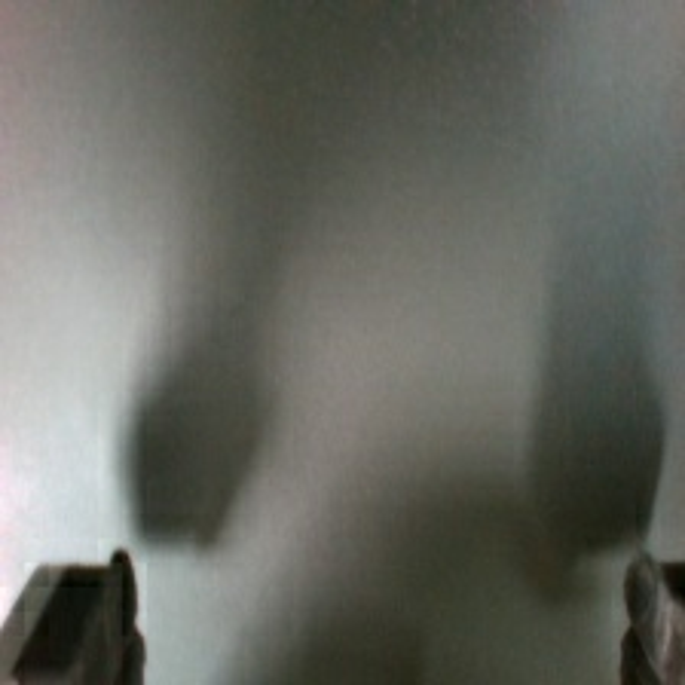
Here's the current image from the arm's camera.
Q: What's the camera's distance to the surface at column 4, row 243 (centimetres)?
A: 7.8 cm
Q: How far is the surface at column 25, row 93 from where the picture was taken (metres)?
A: 0.073 m
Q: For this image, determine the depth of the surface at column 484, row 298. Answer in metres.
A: 0.080 m
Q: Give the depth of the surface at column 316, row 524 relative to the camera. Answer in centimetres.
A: 8.9 cm
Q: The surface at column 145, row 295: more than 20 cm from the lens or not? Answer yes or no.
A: no
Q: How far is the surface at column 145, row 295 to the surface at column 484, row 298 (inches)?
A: 2.2 in
